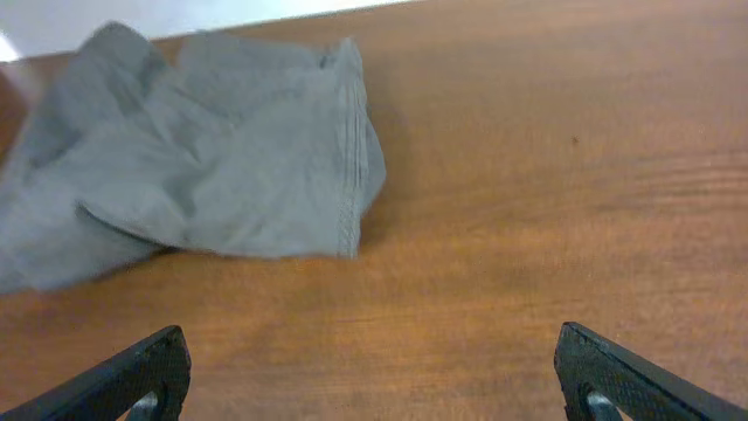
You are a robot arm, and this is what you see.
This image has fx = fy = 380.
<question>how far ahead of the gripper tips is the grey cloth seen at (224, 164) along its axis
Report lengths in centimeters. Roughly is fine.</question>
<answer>About 16 cm along the axis.</answer>
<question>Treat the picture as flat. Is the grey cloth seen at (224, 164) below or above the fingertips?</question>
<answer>The grey cloth seen at (224, 164) appears above the fingertips in the picture.</answer>
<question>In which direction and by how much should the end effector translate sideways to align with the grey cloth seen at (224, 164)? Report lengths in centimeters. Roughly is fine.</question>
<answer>Roughly 10 cm left for the grey cloth seen at (224, 164).</answer>
